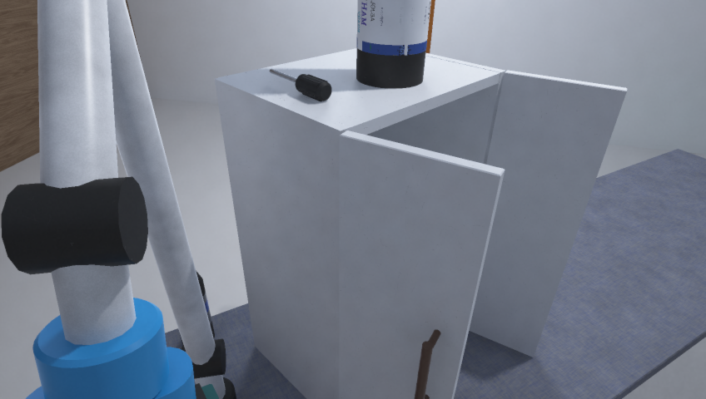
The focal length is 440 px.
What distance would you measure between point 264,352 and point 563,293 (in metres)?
0.653

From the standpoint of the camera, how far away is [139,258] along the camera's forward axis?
0.264 m

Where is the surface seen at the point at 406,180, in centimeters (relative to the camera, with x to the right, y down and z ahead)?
(4.9, -1.7, 39.7)

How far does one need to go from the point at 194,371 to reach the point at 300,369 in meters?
0.166

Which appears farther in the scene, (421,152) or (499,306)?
(499,306)

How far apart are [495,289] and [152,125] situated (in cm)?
62.6

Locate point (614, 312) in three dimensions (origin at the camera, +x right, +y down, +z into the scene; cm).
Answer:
(55.1, 23.7, 91.7)

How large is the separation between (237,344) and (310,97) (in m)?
0.539

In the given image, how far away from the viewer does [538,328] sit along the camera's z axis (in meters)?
0.776

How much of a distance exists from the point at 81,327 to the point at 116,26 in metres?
0.240

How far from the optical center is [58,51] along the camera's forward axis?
26.3cm

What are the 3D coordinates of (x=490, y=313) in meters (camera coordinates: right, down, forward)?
(0.258, 0.215, 0.816)

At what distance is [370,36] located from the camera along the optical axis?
0.515 metres

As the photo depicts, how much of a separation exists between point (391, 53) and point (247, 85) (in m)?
0.181

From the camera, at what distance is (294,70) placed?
60.2 cm

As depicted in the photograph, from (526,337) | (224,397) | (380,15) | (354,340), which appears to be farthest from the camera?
(526,337)

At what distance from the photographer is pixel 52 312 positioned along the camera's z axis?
2002 mm

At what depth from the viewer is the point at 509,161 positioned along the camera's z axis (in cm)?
66.6

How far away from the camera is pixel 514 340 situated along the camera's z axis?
2.674 ft

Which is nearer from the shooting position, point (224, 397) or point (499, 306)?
point (224, 397)

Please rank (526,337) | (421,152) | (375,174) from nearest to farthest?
(421,152), (375,174), (526,337)

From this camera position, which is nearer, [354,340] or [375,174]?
[375,174]

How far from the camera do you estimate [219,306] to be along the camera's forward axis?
2.054 meters
